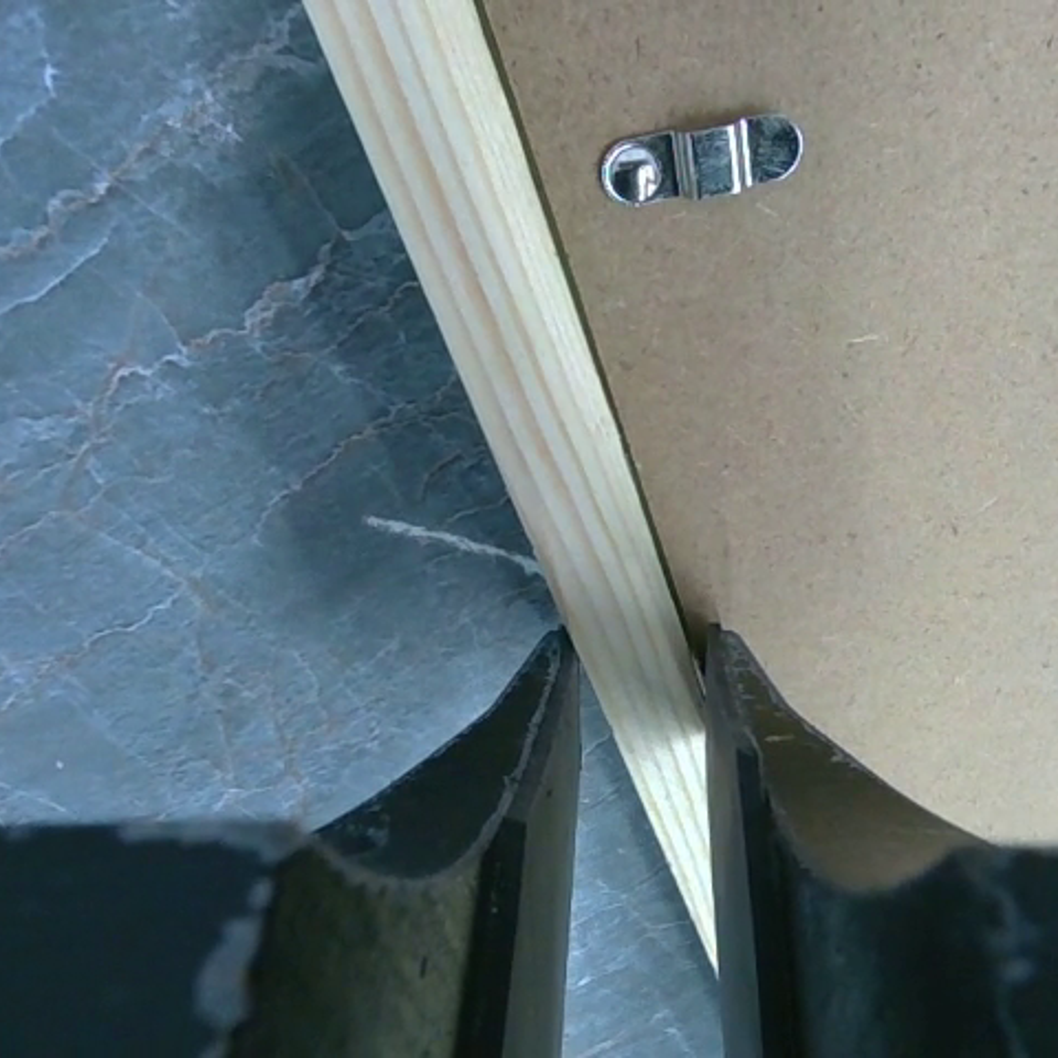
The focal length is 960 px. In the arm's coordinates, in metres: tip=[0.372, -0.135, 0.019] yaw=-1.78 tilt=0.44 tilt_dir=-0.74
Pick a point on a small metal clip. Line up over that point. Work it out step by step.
Small metal clip: pixel (702, 164)
Spot straight below the gripper: (644, 650)
Error right in the image: about 0.007 m
Error up in the image: about 0.072 m
Image right, in the arm's axes = (cos(yaw), sin(yaw)) = (cos(-1.78), sin(-1.78)) = (-0.208, -0.978)
Image up, in the arm's axes = (-sin(yaw), cos(yaw)) = (0.978, -0.208)
Move = error right * image right + error up * image up = 0.007 * (-0.208, -0.978) + 0.072 * (0.978, -0.208) = (0.069, -0.022) m
New position = tip + move = (0.372, -0.135) + (0.069, -0.022) = (0.441, -0.157) m
Distance to move = sqrt(0.069^2 + (-0.022)^2) = 0.072 m
Already lined up (within 0.02 m)? 0.072 >= 0.02, so no
